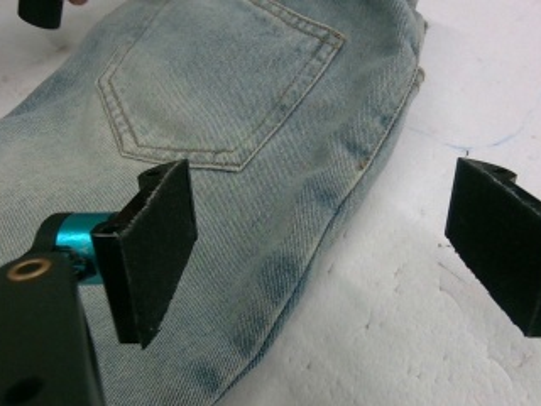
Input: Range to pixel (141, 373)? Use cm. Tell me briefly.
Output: The camera is separated from pixel (141, 373) by 14.1 centimeters.
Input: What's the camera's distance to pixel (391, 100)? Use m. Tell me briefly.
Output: Pixel (391, 100) sits 0.156 meters from the camera.
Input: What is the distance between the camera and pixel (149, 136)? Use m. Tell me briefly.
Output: The camera sees pixel (149, 136) at a depth of 0.190 meters.
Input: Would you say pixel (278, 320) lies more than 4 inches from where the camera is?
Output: yes
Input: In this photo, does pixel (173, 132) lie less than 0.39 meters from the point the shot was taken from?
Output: yes
